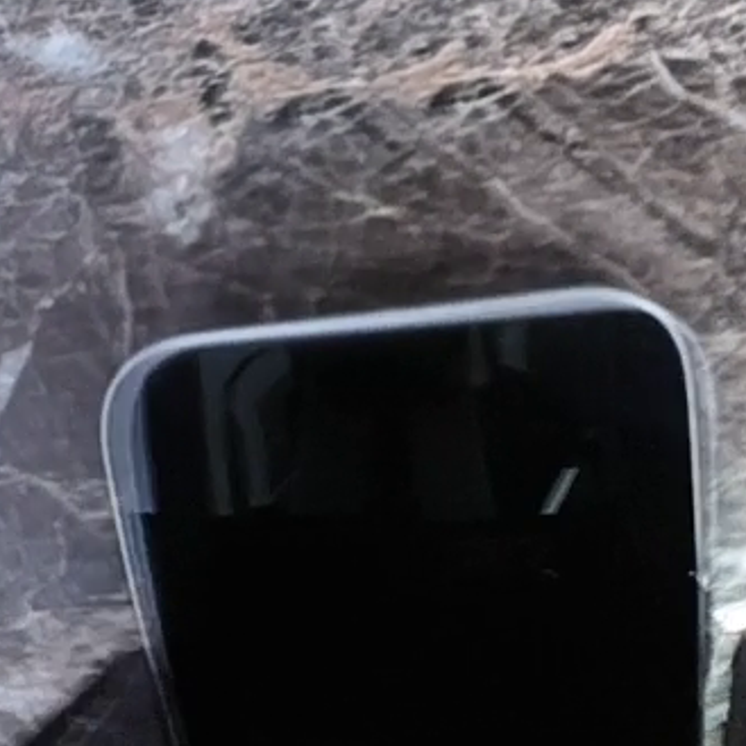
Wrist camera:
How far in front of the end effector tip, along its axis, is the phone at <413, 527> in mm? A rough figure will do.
13 mm

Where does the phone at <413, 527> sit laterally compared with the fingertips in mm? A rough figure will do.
Left by 5 mm

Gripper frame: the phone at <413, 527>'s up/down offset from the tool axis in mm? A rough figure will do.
Up by 19 mm

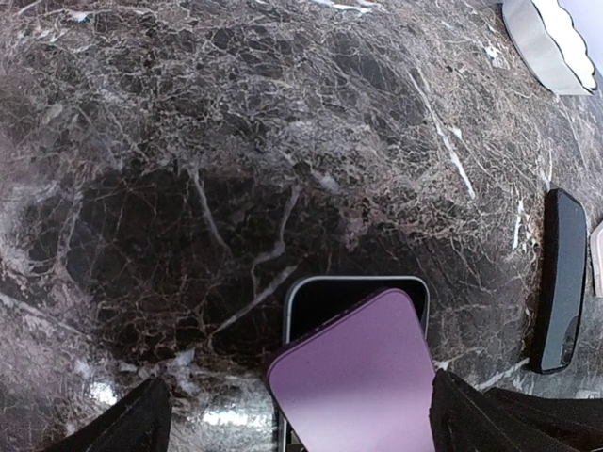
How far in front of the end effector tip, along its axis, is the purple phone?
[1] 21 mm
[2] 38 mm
1

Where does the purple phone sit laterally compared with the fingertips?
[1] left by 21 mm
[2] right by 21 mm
2

